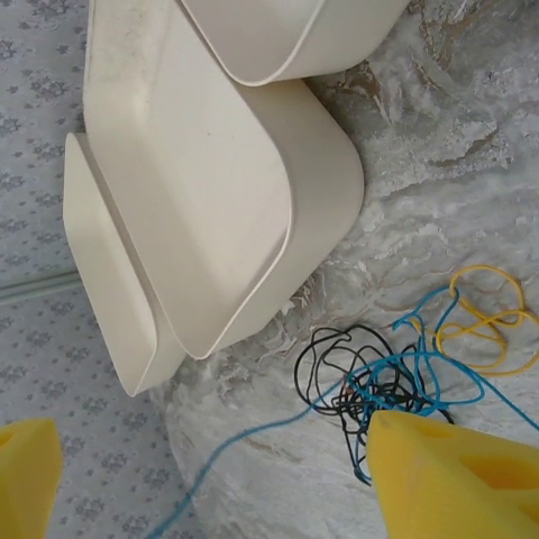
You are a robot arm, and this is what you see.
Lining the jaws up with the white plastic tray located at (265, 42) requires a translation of 39 millimeters right and 86 millimeters up.
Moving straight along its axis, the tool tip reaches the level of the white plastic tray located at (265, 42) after 262 millimeters.
